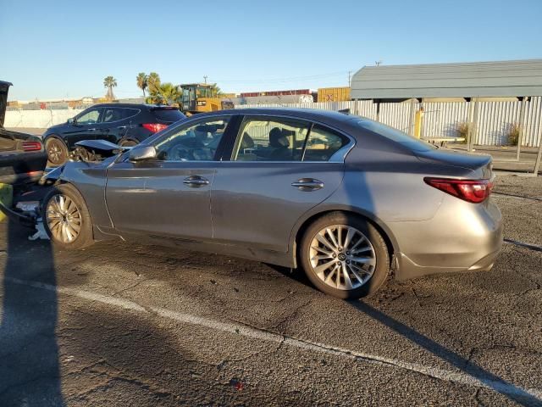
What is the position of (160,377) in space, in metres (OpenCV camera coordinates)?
(-0.69, 1.08, 2.69)

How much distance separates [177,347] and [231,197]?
144 cm

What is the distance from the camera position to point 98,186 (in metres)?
4.73

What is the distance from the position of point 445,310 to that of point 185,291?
7.37 feet

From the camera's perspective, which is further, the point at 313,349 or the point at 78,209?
the point at 78,209

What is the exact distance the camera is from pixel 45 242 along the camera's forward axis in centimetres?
542

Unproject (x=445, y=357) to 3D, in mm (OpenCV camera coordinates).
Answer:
(1155, 1020, 2879)

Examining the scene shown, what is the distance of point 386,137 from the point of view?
3748mm

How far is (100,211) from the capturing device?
187 inches

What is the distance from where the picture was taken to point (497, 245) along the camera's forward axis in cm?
351

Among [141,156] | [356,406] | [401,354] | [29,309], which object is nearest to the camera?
[356,406]

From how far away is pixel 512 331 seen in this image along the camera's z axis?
3.19 m

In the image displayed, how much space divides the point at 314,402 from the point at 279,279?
181 cm

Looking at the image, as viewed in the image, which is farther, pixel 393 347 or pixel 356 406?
pixel 393 347

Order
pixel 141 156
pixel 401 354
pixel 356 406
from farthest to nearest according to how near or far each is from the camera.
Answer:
pixel 141 156 → pixel 401 354 → pixel 356 406

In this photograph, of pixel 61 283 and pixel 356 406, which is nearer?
pixel 356 406

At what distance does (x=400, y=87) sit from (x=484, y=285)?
8737mm

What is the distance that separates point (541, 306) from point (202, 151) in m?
3.30

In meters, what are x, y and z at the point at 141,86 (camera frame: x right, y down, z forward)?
(-18.15, -16.37, 60.97)

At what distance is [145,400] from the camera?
2.48 m

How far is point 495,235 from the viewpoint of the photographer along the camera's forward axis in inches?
136

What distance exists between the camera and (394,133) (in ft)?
13.6

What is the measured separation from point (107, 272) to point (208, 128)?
1798mm
